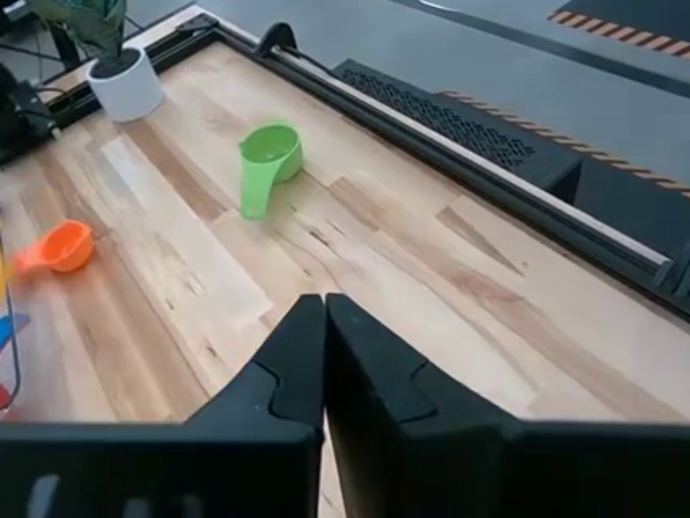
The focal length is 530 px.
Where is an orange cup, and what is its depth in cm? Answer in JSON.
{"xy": [61, 251], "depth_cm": 62.4}
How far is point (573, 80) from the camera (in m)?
2.116
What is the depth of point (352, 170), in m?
0.615
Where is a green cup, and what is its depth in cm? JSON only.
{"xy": [270, 149], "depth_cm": 63.5}
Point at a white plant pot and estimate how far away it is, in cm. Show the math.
Position in the image: (129, 93)
Edges: (99, 99), (153, 72)
Size in the image = √((153 - 99)² + (99 - 72)²) = 60 px
Physical size ≈ 9.0 cm
Depth = focal length · physical size / size in the image = 530 · 9.0 / 60 = 79.5 cm
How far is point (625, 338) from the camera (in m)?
0.406
